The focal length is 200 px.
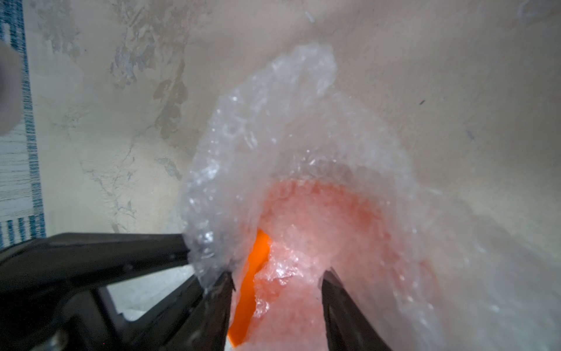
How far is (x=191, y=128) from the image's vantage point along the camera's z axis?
190 mm

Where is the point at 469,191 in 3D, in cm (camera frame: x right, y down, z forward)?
(10.9, 0.9, 11.1)

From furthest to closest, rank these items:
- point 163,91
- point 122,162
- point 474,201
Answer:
point 122,162 > point 163,91 > point 474,201

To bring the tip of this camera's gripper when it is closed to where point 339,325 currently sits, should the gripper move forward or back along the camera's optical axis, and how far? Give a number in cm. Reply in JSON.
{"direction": "back", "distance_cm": 2.3}

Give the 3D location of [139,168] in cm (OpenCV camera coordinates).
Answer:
(-16.1, -0.6, 23.0)

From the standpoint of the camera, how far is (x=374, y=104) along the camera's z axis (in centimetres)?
12.6

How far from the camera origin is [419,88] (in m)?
0.12

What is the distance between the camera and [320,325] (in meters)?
0.13

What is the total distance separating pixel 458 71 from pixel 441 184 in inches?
2.31

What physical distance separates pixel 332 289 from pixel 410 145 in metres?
0.09

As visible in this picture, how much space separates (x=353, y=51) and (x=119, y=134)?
0.27 metres

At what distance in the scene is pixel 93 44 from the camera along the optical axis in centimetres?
24.0

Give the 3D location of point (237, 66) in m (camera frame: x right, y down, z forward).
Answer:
(-0.032, -0.083, 0.162)

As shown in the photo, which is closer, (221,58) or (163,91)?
(221,58)

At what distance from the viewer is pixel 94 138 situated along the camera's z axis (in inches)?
10.34

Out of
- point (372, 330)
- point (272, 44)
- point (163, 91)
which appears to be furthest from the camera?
point (163, 91)

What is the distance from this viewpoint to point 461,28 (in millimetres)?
106

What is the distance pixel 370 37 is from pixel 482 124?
78 millimetres

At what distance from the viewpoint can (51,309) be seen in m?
0.06

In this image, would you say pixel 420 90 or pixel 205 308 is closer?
pixel 205 308

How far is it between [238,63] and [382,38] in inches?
4.14

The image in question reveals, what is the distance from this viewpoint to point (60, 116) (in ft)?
0.96

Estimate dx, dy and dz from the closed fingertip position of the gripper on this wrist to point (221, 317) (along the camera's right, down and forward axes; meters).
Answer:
(-0.023, 0.003, -0.015)

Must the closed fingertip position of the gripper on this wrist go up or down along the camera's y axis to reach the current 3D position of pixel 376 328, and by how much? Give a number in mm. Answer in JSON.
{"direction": "down", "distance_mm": 37}

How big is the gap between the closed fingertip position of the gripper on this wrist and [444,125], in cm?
12.4

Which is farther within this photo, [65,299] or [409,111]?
[409,111]

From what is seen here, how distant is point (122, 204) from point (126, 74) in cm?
14.8
